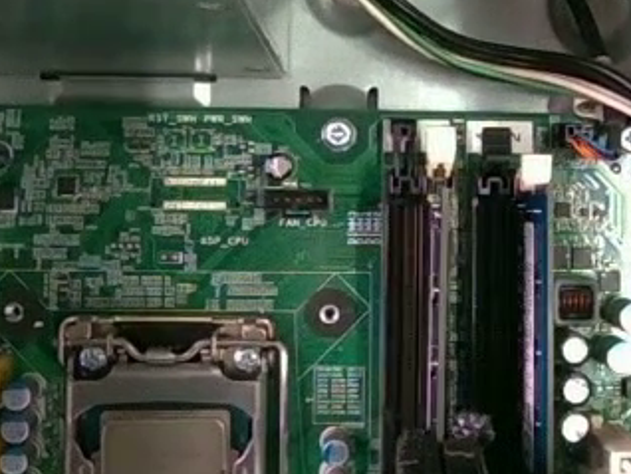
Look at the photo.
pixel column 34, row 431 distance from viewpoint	0.194m
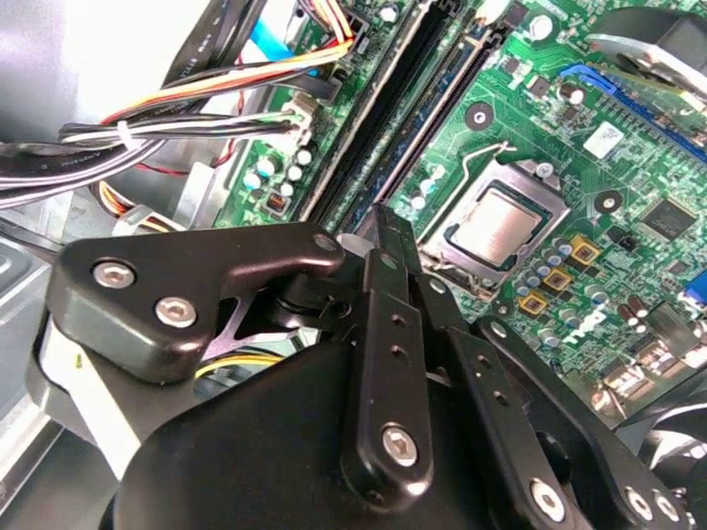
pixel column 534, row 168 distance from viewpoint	0.193m
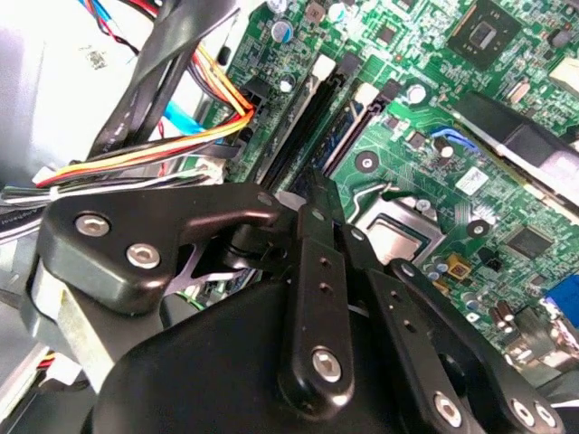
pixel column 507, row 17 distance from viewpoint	0.143m
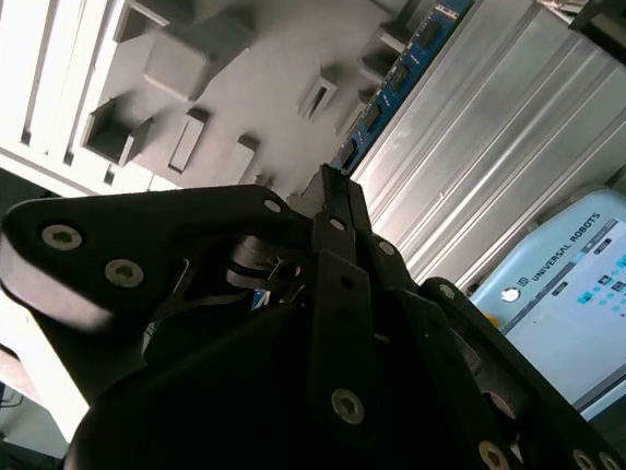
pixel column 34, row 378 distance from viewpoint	0.078m
